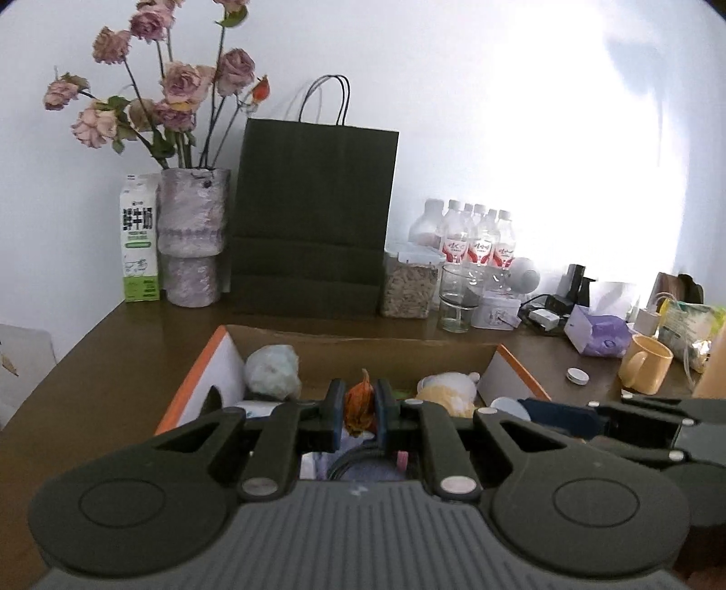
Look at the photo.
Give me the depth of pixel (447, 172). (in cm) 64.8cm
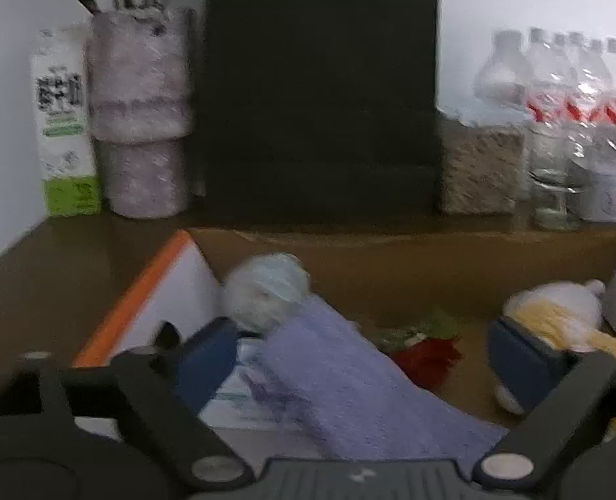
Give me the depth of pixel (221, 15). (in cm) 48.0cm
